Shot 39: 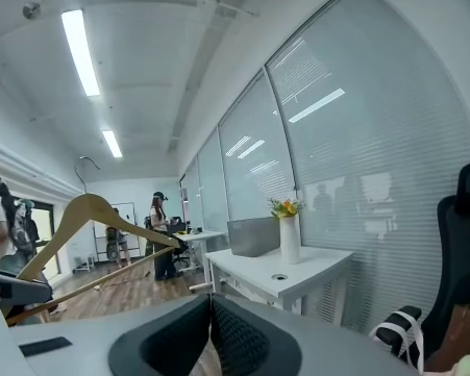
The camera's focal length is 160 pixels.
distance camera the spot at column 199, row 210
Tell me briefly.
About 10.7 feet.
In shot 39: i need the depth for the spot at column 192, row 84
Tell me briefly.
About 9.3 feet from the camera.
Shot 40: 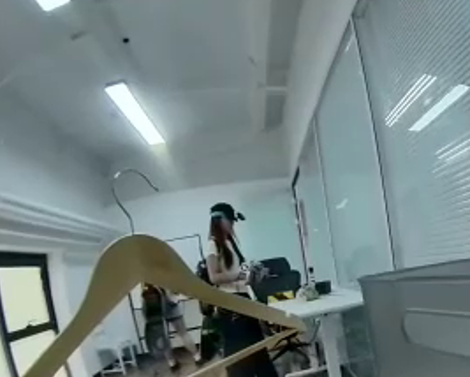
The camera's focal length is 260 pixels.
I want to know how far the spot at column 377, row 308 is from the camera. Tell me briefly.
Maybe 0.6 feet.
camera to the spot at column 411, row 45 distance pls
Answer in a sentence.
It's roughly 2.9 feet from the lens.
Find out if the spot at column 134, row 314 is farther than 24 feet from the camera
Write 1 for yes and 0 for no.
0
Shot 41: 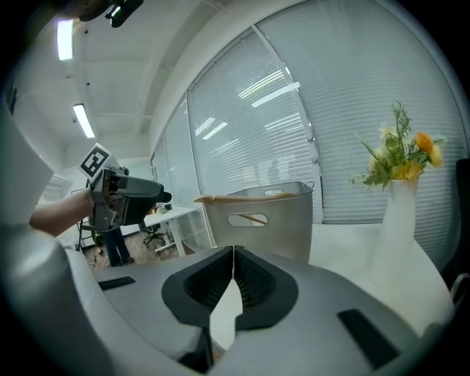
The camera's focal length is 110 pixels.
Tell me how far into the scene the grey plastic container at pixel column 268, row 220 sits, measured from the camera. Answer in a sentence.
The grey plastic container at pixel column 268, row 220 sits about 0.6 feet away.
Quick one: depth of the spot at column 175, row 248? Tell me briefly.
Depth: 6.1 feet.
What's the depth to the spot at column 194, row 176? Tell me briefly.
About 4.1 feet.
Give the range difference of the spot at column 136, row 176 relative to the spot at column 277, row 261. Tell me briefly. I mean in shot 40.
Looks like 7.5 feet.
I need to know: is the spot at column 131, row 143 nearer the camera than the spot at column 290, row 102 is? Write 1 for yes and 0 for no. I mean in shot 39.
0
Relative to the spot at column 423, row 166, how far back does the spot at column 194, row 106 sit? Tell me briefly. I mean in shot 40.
11.2 feet, approximately.
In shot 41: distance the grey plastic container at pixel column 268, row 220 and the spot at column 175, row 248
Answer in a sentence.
It comes to 7.7 feet.
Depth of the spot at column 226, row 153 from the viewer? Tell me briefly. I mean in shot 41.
About 2.9 feet.
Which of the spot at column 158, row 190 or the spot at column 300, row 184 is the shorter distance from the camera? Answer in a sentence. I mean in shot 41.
Pretty sure it's the spot at column 158, row 190.
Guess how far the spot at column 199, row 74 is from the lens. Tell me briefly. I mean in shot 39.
Around 8.7 feet.
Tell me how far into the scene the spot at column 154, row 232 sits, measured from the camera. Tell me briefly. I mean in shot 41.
7.5 feet or so.
